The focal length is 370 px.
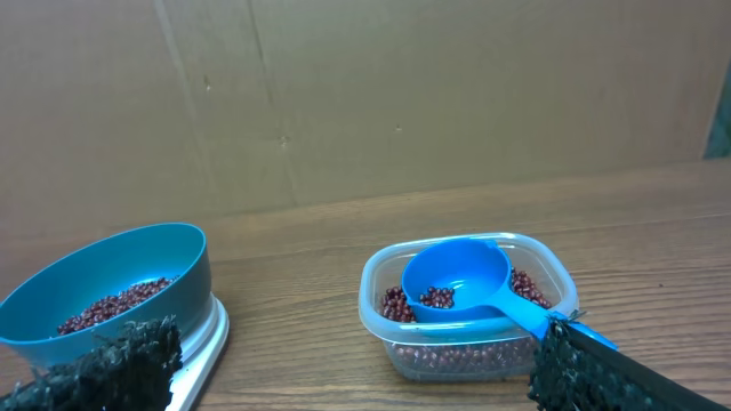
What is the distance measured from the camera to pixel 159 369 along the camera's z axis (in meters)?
0.085

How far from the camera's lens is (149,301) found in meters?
0.276

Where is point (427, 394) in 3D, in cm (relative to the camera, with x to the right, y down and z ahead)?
(5.1, 14.7, 28.5)

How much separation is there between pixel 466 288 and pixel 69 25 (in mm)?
676

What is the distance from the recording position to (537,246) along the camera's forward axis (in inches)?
12.38

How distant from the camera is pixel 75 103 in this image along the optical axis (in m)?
0.604

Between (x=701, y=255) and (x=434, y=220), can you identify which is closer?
(x=701, y=255)

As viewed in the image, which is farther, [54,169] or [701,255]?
[54,169]

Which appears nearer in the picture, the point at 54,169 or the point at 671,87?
the point at 671,87

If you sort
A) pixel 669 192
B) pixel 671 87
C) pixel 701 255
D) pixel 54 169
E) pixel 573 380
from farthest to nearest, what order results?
pixel 54 169 > pixel 671 87 > pixel 669 192 > pixel 701 255 > pixel 573 380

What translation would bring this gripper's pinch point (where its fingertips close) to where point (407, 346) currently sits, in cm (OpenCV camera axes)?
(3.2, 6.7, 17.0)

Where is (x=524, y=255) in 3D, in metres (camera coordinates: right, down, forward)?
(0.143, 0.045, 0.325)

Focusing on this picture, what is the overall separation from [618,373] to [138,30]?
2.242ft

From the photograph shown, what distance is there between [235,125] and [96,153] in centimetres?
26.1

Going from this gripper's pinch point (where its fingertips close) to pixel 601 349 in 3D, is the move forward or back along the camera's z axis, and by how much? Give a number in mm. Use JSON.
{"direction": "back", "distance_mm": 20}

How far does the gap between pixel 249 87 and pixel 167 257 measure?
30.0 cm

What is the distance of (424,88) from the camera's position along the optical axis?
0.562 meters

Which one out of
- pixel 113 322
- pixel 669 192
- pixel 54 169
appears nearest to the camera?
pixel 113 322

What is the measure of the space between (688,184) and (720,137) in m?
0.128

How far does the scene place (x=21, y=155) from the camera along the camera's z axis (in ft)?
2.128

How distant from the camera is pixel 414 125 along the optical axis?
1.921ft

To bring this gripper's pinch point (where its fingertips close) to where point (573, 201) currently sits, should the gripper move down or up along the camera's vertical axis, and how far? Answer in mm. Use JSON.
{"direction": "up", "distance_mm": 38}

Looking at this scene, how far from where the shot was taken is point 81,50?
1.866 ft

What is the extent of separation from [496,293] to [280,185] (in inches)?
18.11

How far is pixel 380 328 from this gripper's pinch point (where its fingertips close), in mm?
172

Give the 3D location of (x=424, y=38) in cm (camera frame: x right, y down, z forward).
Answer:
(9.0, -23.9, 53.3)

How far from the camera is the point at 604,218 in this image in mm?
468
